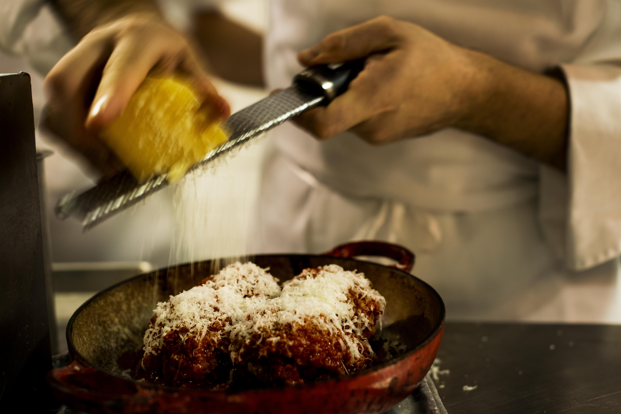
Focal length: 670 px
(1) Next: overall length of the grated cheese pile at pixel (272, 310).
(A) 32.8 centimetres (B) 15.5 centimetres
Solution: B
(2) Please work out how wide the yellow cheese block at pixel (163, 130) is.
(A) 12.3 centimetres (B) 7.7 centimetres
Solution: B
